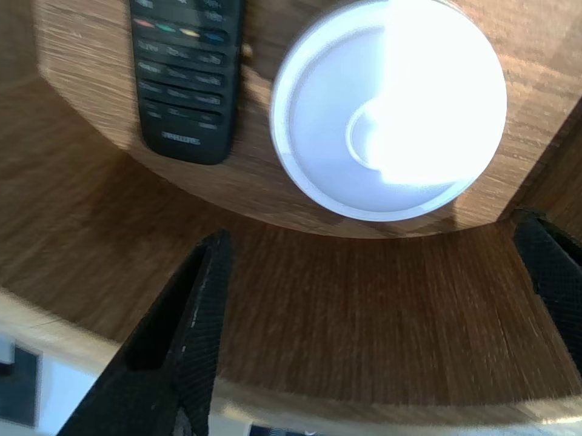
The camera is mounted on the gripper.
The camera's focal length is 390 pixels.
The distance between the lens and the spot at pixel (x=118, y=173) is 21.0 cm.
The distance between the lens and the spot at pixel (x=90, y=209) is 18.4 cm.
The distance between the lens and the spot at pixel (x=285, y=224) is 23.4 cm.
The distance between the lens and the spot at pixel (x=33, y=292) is 14.5 cm.
